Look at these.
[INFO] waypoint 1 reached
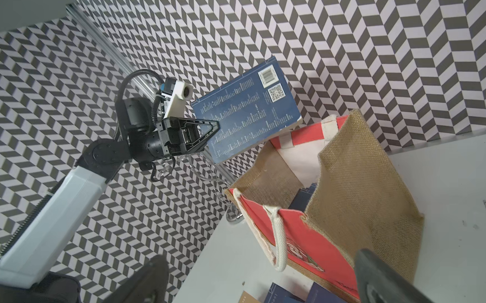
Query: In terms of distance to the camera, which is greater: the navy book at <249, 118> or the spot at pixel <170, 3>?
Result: The spot at pixel <170, 3>
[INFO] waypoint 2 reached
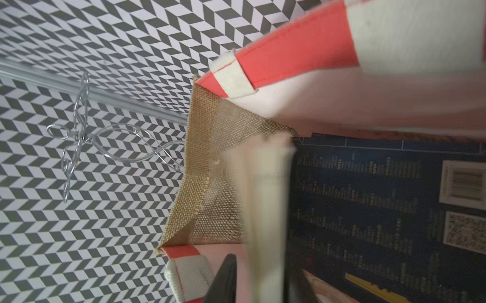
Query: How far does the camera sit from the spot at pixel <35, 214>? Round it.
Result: 45 cm
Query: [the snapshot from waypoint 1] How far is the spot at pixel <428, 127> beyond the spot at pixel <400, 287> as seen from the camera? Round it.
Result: 36 cm
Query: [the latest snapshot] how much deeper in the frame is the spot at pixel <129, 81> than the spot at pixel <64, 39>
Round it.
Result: 13 cm
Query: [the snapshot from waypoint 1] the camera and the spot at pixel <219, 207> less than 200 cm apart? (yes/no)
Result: Yes
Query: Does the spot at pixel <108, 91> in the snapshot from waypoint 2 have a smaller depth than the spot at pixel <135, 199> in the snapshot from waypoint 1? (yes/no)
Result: Yes
